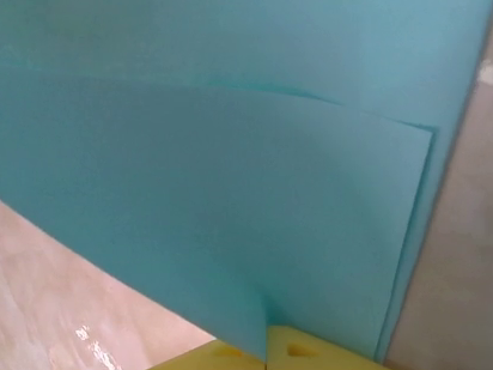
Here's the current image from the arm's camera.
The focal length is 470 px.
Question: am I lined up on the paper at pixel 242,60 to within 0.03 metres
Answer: No

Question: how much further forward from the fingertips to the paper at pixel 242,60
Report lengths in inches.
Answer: 0.9

